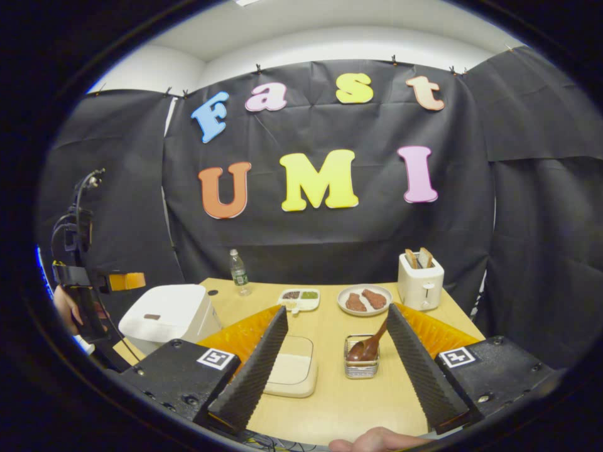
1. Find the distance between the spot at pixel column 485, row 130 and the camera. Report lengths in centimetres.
Roughly 63.2 cm
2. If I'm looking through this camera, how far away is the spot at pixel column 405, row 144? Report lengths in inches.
Roughly 32.4 in
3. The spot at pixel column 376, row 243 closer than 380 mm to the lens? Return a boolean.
False
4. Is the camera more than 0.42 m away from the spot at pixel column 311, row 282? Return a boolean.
True
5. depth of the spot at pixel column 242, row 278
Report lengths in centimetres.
Roughly 81.0 cm
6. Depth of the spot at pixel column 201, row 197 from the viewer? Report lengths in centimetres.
Roughly 100.4 cm
